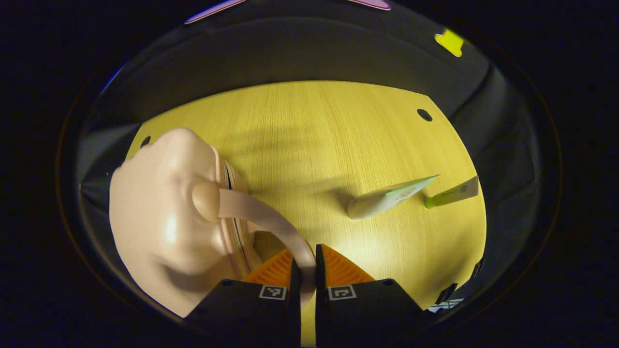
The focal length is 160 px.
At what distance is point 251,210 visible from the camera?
10.4 cm

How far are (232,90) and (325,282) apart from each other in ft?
1.510

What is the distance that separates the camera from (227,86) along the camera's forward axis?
294 millimetres

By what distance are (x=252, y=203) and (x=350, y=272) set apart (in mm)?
90

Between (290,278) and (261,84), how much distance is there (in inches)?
17.18

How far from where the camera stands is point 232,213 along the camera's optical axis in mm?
100

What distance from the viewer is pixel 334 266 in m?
0.096

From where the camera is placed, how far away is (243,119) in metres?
0.261

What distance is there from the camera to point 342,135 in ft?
0.852

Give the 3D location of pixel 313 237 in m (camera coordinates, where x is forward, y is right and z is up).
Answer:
(0.203, 0.006, -0.097)

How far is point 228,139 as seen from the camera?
0.808ft

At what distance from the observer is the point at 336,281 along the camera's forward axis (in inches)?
3.01

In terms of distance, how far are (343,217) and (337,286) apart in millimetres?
153

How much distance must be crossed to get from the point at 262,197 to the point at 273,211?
0.120 metres

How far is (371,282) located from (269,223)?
3.23 inches

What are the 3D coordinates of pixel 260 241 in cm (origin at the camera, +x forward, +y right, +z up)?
(19.6, -7.0, -10.4)

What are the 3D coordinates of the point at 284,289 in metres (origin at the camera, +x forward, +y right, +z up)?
(0.063, -0.013, -0.070)

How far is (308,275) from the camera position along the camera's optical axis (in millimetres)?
95
